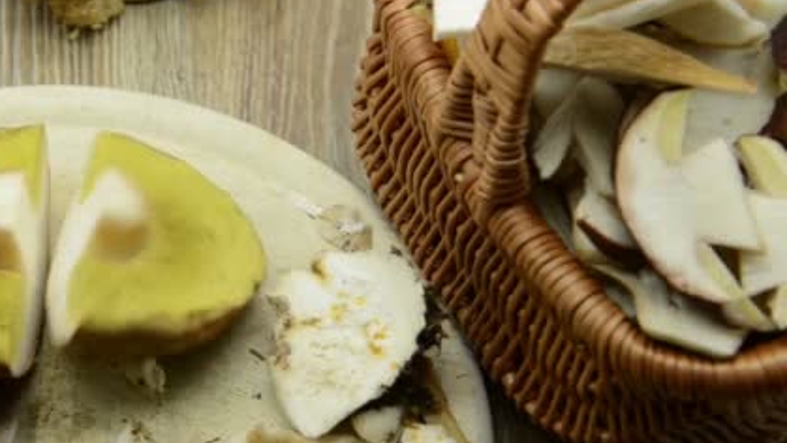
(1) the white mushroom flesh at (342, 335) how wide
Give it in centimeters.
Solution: 5.8 cm
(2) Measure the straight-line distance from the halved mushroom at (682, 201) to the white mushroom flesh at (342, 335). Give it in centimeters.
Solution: 14.3 cm
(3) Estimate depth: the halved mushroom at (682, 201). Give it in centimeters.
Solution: 64.5 cm
